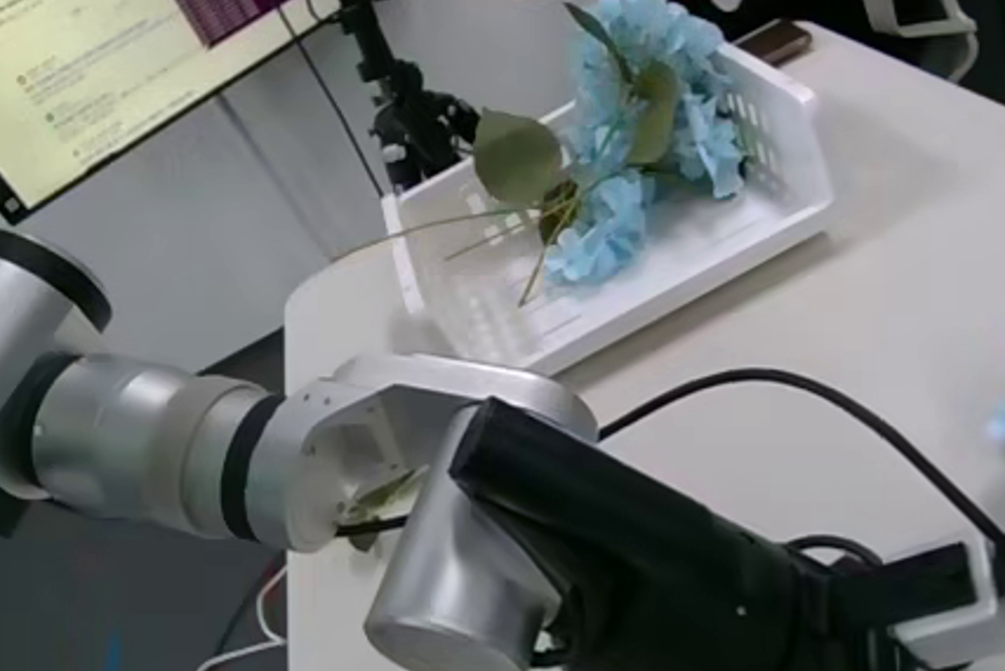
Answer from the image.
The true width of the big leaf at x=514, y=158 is 9 cm.
